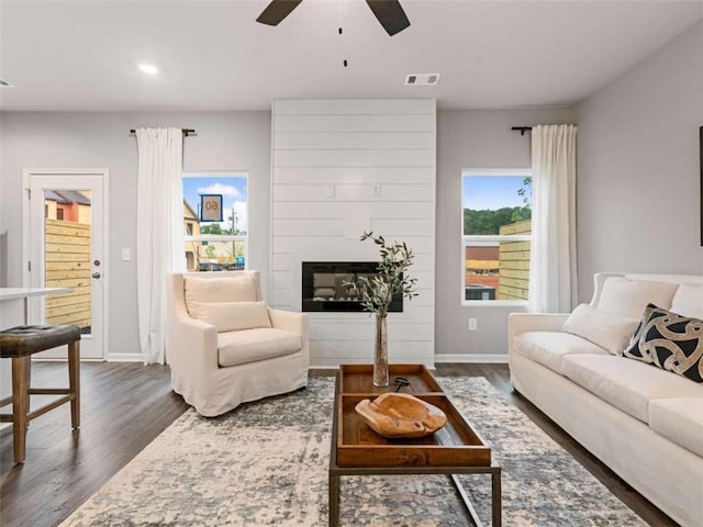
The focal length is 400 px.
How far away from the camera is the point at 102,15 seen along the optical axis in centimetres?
257

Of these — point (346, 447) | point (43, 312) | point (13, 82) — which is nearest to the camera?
point (346, 447)

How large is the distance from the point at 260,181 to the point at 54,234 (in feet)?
7.50

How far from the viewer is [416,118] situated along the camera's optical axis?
3934 mm

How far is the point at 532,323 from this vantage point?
3.18 meters

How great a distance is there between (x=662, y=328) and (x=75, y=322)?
16.6ft

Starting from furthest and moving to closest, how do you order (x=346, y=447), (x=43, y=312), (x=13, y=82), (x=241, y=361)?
(x=43, y=312) → (x=13, y=82) → (x=241, y=361) → (x=346, y=447)

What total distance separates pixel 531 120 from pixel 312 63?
2.41 metres

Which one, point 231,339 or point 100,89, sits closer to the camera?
point 231,339

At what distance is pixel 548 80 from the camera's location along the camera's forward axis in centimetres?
352

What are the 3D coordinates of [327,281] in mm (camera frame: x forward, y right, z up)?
(4016, -239, -183)

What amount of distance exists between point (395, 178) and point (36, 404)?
3.46 meters

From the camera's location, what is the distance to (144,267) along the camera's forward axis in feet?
13.5

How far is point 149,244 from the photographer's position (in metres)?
4.12

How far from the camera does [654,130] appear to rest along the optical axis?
3.01 m

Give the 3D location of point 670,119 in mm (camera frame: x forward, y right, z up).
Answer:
(2854, 2291, 1037)

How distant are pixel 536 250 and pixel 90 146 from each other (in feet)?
15.8

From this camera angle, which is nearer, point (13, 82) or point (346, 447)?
point (346, 447)

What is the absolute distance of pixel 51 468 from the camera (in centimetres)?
201

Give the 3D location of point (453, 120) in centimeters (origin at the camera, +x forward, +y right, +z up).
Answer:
(419, 107, 151)

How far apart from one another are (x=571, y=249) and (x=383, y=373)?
2884mm

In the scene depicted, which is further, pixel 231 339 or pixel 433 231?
pixel 433 231

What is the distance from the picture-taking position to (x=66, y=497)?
176 cm
